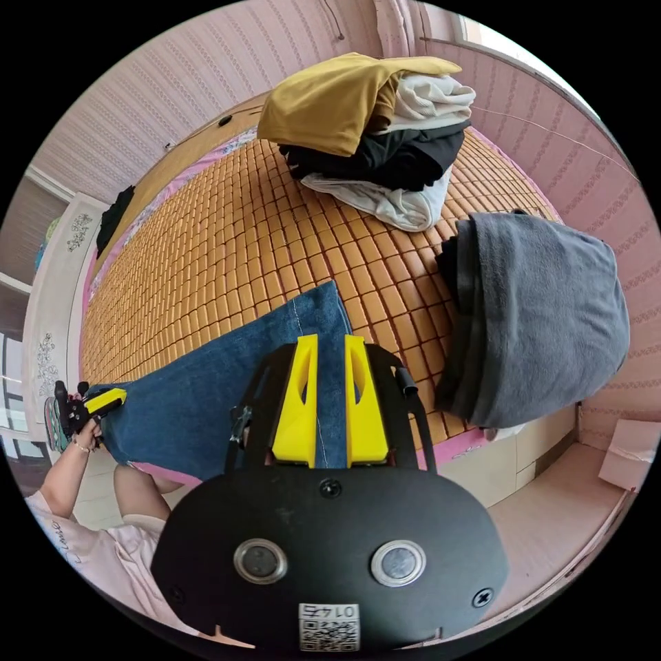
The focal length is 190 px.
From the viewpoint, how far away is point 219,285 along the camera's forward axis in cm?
27.7

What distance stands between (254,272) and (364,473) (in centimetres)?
28.4

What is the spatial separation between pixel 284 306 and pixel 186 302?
0.688ft

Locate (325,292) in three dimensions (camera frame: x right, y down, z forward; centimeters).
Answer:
(-0.7, -5.2, 23.1)

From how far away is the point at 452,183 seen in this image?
0.23 meters

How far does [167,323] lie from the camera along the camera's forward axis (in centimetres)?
29.8

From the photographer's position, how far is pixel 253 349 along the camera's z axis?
24.3 cm

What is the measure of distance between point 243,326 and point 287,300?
73 millimetres

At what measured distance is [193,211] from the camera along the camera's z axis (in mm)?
347

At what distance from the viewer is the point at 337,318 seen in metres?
0.22

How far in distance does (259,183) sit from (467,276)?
41.2cm

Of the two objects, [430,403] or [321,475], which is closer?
[321,475]

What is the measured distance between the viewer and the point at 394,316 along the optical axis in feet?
0.70

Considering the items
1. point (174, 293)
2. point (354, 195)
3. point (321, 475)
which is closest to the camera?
point (321, 475)

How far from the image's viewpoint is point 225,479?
0.04 metres

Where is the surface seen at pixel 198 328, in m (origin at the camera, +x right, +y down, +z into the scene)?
(-0.220, -0.012, 0.276)

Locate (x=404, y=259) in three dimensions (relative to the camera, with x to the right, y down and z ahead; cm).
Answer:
(9.2, -9.5, 22.0)

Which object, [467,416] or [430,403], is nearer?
[467,416]

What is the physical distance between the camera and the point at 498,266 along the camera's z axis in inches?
4.84

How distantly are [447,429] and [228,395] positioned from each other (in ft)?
0.92

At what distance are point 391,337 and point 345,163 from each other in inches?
8.61

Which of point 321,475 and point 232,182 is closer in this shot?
point 321,475

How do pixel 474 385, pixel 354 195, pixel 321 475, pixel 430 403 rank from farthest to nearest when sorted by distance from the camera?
1. pixel 354 195
2. pixel 430 403
3. pixel 474 385
4. pixel 321 475
